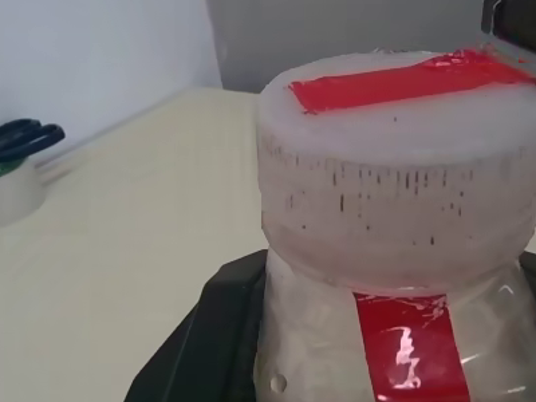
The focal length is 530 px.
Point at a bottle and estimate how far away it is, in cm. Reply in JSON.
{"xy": [408, 374], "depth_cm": 6.3}
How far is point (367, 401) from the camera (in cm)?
6.3
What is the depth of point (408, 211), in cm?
6.0
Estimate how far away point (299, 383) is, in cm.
6.6
